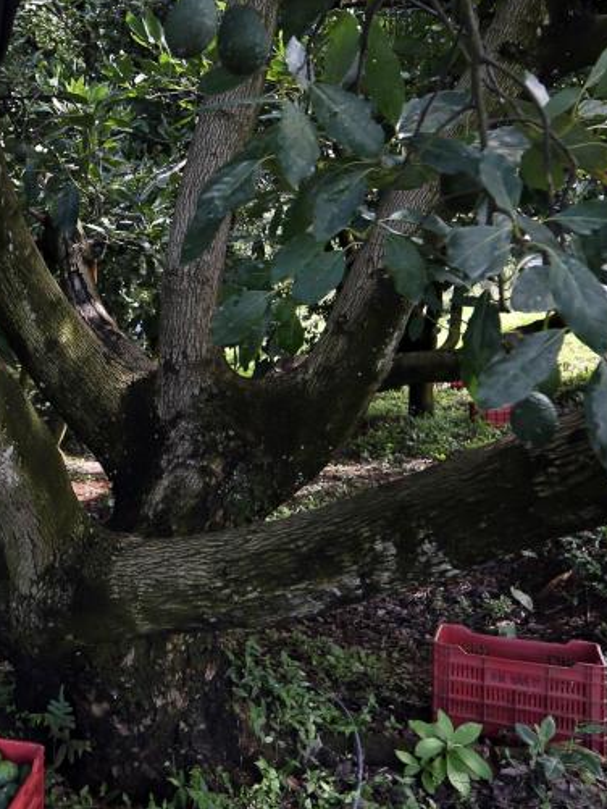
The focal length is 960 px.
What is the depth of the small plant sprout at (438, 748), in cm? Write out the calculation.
Endpoints: (395, 754), (482, 754)
Real span ≈ 28.4 cm
Apparent span = 482 - 395 = 87 px
Distance = focal length * real span / apparent span = 960 * 28.4 / 87 = 313.4 cm
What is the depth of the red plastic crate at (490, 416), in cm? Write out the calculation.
Endpoints: (468, 413), (511, 414)
Real span ≈ 35.7 cm
Apparent span = sqrt((511 - 468)^2 + (414 - 413)^2) = 43 px
Distance = focal length * real span / apparent span = 960 * 35.7 / 43 = 797.0 cm
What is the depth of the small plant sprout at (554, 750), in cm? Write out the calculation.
Endpoints: (518, 725), (589, 782)
Real span ≈ 29.9 cm
Apparent span = sqrt((589 - 518)^2 + (782 - 725)^2) = 91 px
Distance = focal length * real span / apparent span = 960 * 29.9 / 91 = 315.4 cm
